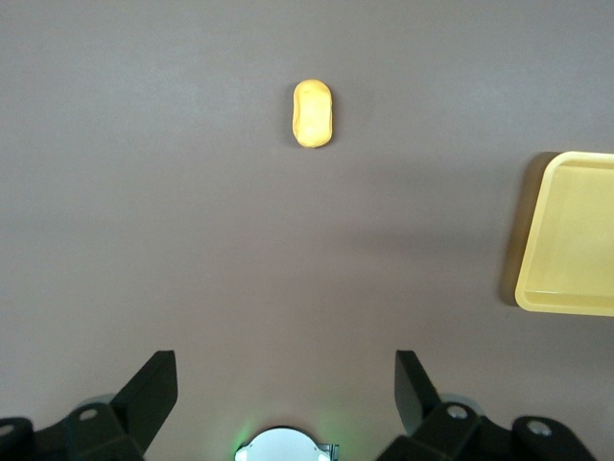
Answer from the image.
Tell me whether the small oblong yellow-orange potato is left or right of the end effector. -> Right
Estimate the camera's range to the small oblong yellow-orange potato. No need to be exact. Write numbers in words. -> Five hundred five millimetres
